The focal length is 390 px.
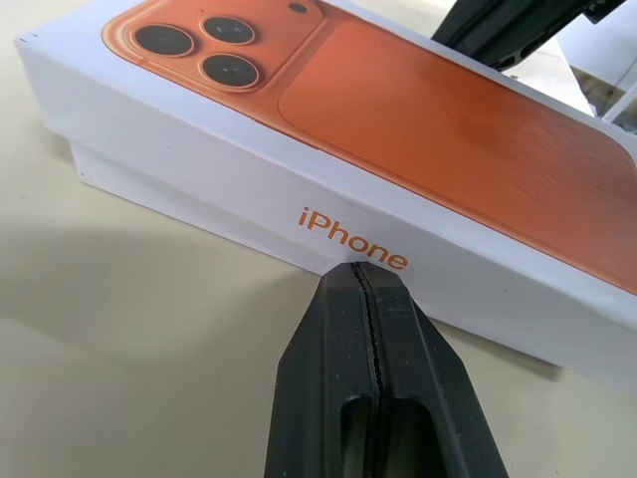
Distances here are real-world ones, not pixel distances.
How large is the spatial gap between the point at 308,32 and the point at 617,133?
0.116 metres

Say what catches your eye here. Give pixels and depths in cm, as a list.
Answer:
- box [108, 170]: 10.4 cm

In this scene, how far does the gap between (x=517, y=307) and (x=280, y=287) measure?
0.060 meters

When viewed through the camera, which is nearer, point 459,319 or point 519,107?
point 459,319

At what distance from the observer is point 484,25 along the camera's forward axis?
15.8cm

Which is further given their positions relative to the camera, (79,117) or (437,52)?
(437,52)

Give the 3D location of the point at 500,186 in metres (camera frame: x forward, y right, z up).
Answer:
(0.096, 0.045, 0.013)

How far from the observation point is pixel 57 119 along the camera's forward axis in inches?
3.62

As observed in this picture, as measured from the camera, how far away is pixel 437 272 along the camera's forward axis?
3.50 inches

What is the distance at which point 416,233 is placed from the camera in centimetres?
8.2

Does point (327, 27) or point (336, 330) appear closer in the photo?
point (336, 330)

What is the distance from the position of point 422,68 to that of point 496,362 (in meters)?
0.094

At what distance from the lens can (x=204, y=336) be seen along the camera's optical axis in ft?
0.326

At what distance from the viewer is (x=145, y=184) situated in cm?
10.4

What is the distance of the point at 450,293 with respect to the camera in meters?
0.094

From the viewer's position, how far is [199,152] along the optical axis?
0.085 metres

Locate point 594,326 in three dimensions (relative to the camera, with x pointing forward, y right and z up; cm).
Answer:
(8.6, 6.2, -1.9)
